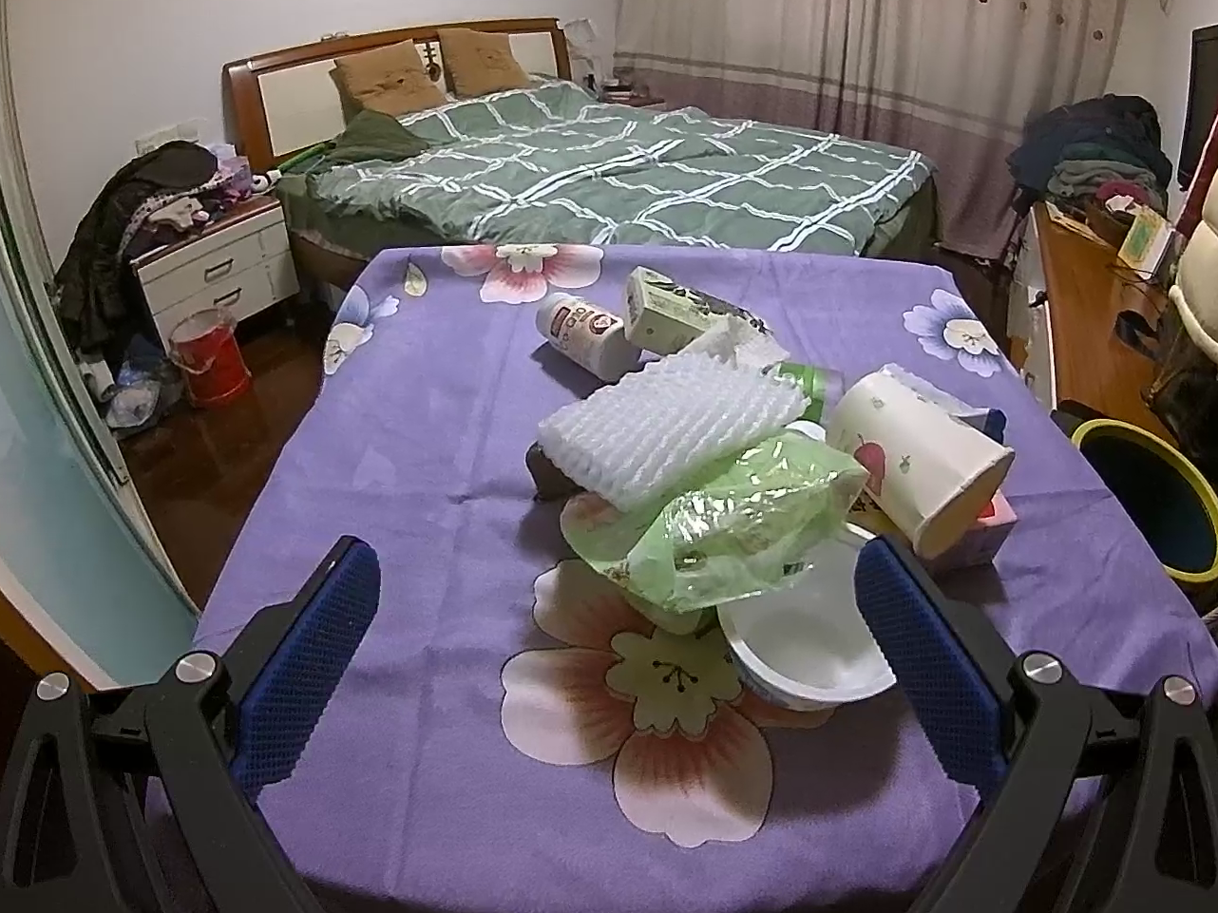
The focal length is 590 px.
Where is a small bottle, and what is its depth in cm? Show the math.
Pixel: (582, 338)
Opposite edges: (571, 360), (606, 310)
Size in the image = √((606 − 571)² + (360 − 310)²) = 61 px
Actual size ≈ 4.5 cm
Distance = focal length × actual size / size in the image = 590 × 4.5 / 61 = 43.5 cm
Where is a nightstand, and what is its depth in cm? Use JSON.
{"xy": [217, 272], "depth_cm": 162.2}
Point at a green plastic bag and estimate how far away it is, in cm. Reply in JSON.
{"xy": [739, 528], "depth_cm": 23.4}
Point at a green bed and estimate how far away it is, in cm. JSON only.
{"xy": [616, 177], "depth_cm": 150.3}
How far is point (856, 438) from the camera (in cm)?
27.3
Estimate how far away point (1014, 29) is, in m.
2.006
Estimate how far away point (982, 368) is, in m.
0.463
